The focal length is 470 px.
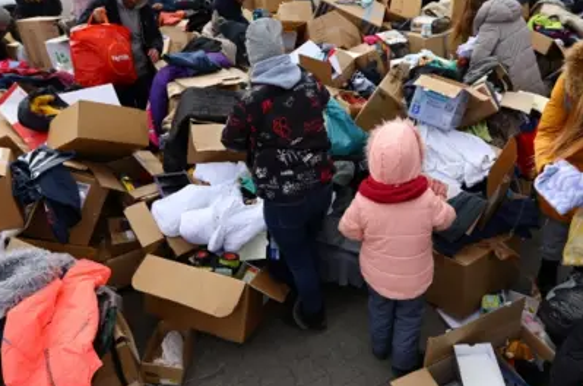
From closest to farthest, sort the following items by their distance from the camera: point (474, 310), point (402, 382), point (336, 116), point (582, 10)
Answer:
point (402, 382), point (474, 310), point (336, 116), point (582, 10)

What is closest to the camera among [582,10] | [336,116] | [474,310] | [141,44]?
[474,310]

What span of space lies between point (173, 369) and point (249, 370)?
41 centimetres

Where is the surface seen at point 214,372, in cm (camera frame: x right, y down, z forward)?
(-42, 100, 280)

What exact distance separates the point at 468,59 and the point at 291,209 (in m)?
2.53

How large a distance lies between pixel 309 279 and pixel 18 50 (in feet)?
18.5

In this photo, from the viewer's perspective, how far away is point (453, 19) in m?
5.33

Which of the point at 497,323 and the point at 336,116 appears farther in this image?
the point at 336,116

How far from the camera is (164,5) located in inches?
238

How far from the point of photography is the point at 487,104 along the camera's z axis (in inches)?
123

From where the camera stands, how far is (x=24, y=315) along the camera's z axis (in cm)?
206

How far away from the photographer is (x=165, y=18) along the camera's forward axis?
6451 millimetres

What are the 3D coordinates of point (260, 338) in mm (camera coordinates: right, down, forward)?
(-174, 876, 2964)

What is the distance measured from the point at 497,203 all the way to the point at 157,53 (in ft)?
11.0

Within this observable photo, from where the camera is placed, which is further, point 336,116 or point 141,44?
point 141,44

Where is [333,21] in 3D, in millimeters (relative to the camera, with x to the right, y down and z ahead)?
(511, -2040, 5501)

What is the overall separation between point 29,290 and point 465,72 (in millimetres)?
3506

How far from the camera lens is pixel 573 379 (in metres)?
1.70

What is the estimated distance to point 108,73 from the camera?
4243mm

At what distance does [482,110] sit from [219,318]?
2.18 metres

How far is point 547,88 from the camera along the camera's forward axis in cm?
419

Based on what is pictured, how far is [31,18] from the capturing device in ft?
21.4

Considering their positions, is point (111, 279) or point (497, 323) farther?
point (111, 279)
